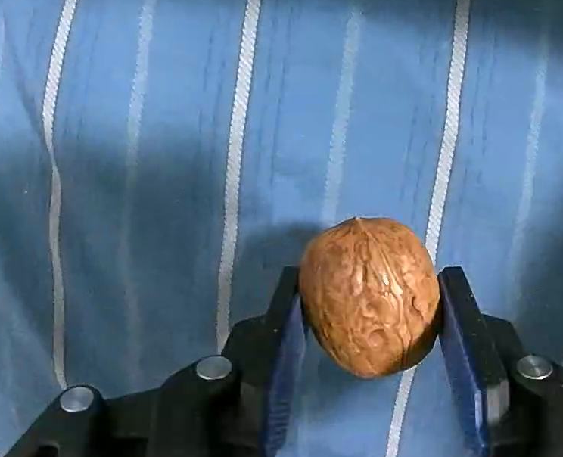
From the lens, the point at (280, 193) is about 0.160 m away.
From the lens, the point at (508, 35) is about 0.138 m away.
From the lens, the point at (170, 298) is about 0.174 m away.
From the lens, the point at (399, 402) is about 0.180 m away.
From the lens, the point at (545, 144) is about 0.147 m away.
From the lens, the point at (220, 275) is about 0.170 m away.
